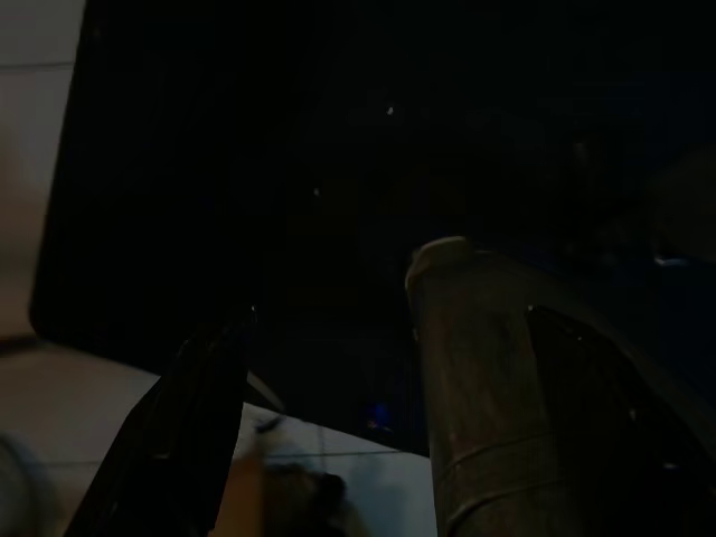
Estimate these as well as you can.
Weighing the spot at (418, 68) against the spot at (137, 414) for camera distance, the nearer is the spot at (137, 414).
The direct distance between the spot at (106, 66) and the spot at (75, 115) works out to 6.3 centimeters.
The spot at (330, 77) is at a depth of 45.5 centimeters.
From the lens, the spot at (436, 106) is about 46.1 centimeters away.
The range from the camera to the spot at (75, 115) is 47.7 centimeters.
